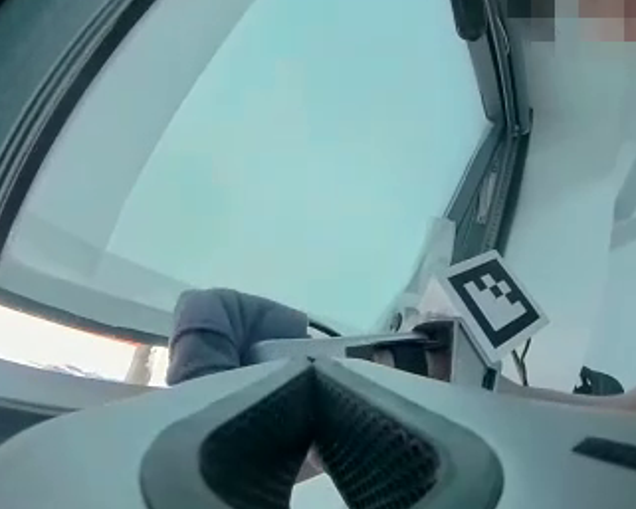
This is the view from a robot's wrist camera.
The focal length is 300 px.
Question: In this photo, does the surface at (104, 212) lie less than 10 centimeters from the point the shot was taken from?
Answer: no

Question: What is the distance between the camera and the surface at (246, 22) (centimetres)? Leave out the unit.
Answer: 26.1

Question: Compared to the surface at (28, 228), how much farther from the lens is the surface at (286, 139) (centimetres)? Leave out the unit.
Answer: 15.3

Question: Need the closer of the surface at (343, 193) and the surface at (266, 103) to the camera.
Answer: surface at (266, 103)

Question: what's the real distance the surface at (286, 139) to the surface at (397, 151)
[centimetres] Leave out the unit.
Answer: 25.6

